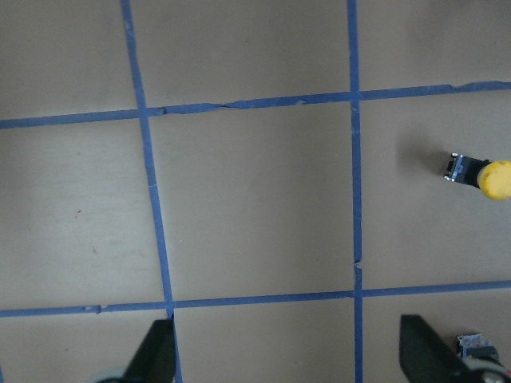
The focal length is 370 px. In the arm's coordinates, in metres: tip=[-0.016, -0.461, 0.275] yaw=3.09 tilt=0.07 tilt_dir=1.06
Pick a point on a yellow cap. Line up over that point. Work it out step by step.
Yellow cap: pixel (493, 179)
Spot straight below the gripper: (275, 203)
Gap right in the picture: about 0.210 m
Gap up in the picture: about 0.035 m
Picture right, in the arm's axes = (cos(yaw), sin(yaw)) = (cos(3.09), sin(3.09)) = (-0.999, 0.052)
Picture up, in the arm's axes = (-sin(yaw), cos(yaw)) = (-0.052, -0.999)
Move = gap right * picture right + gap up * picture up = 0.210 * (-0.999, 0.052) + 0.035 * (-0.052, -0.999) = (-0.212, -0.024) m
New position = tip + move = (-0.016, -0.461) + (-0.212, -0.024) = (-0.228, -0.485) m
Distance to move = sqrt((-0.212)^2 + (-0.024)^2) = 0.213 m
Lined up before moving (within 0.02 m)? 0.213 >= 0.02, so no
